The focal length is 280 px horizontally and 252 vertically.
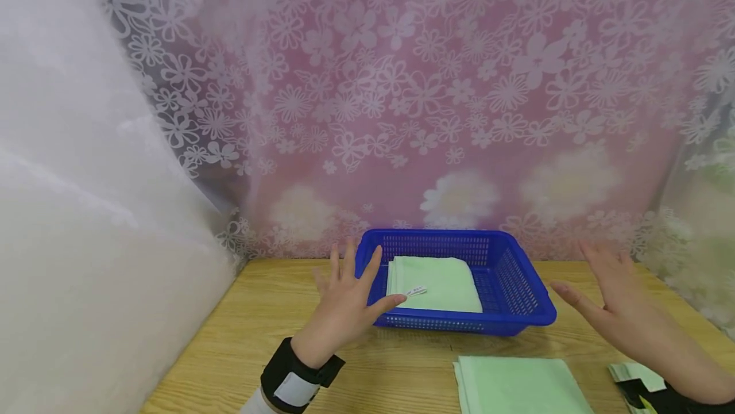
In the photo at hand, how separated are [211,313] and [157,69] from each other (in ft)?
1.789

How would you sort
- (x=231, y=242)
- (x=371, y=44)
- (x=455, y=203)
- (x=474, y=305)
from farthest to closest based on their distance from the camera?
(x=231, y=242), (x=455, y=203), (x=474, y=305), (x=371, y=44)

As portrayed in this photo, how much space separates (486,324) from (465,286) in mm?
109

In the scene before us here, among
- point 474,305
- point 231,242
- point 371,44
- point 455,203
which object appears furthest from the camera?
point 231,242

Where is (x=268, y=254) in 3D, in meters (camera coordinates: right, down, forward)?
(-0.267, 0.150, 0.788)

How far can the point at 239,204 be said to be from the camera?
671mm

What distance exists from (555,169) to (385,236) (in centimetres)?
39.6

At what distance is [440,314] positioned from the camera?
1.525ft

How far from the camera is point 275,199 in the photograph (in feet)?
2.237

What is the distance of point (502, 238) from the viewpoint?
644mm

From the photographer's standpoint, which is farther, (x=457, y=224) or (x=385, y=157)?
(x=457, y=224)

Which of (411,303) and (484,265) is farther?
(484,265)

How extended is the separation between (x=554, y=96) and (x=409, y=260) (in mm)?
453

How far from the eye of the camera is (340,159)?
58.5cm

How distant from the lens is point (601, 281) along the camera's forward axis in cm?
33.2

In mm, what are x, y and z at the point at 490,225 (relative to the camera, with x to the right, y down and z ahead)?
(306, 49, 662)

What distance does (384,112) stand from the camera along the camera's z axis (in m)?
0.514

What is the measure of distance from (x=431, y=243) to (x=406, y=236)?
6.4 centimetres

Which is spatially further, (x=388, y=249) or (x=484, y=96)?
(x=388, y=249)

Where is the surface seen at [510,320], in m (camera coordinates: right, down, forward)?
(0.243, 0.205, 0.453)

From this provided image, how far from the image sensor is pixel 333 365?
36.4cm

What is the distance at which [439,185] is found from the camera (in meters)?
0.614

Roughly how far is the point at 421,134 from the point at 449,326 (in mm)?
405
